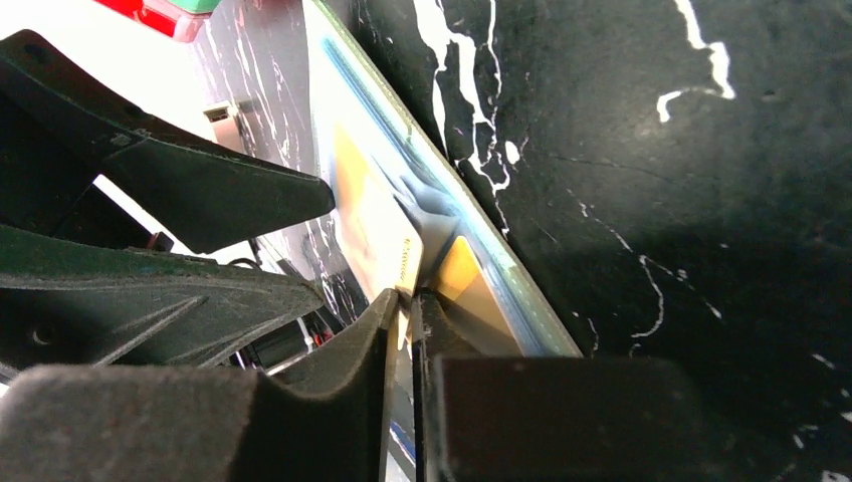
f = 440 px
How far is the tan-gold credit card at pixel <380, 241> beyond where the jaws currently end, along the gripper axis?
0.6 inches
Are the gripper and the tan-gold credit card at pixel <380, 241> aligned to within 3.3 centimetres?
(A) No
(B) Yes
B
